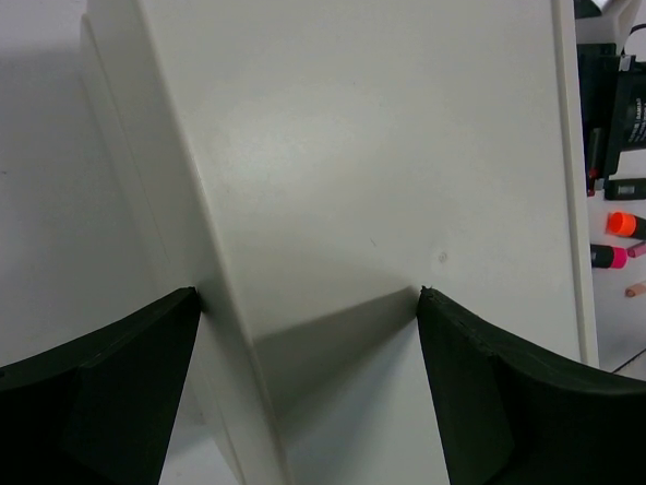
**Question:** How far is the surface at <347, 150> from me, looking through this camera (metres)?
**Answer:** 0.127 meters

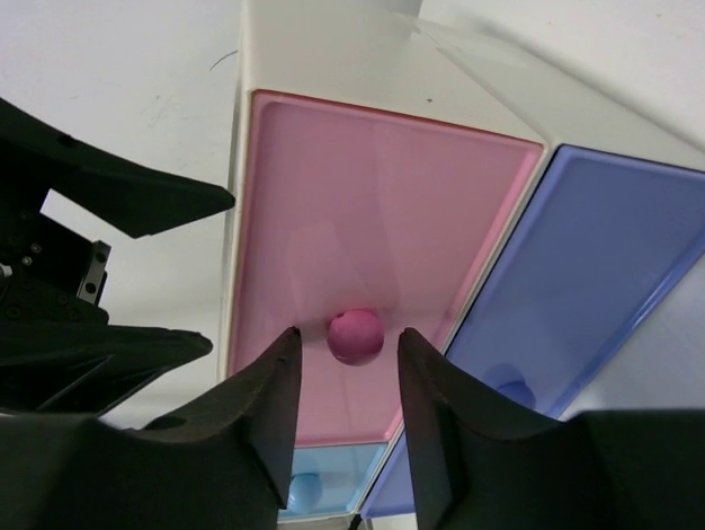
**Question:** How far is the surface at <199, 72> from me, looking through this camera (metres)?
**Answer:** 0.487 meters

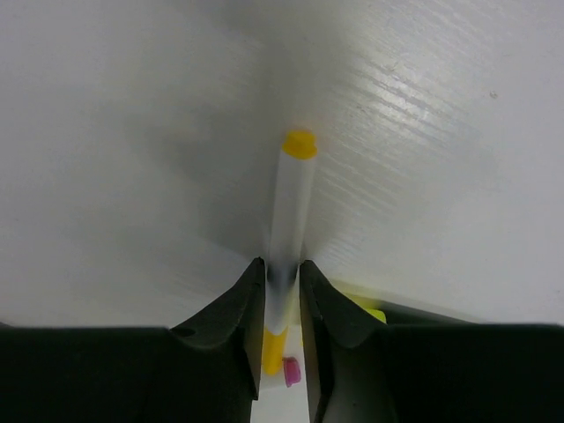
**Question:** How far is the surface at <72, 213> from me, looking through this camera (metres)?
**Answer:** 0.141 meters

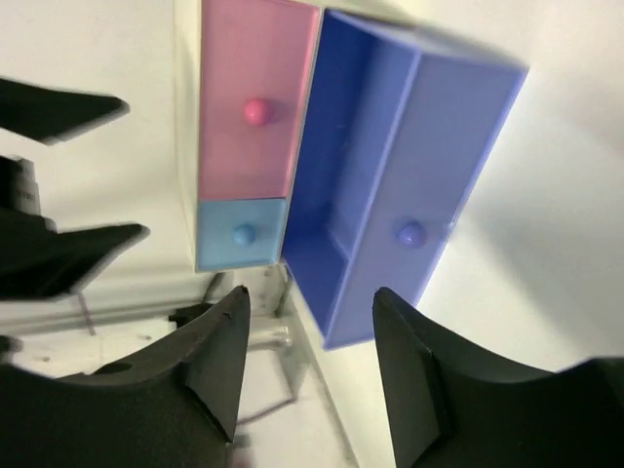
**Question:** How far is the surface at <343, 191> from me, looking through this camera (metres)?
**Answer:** 0.395 meters

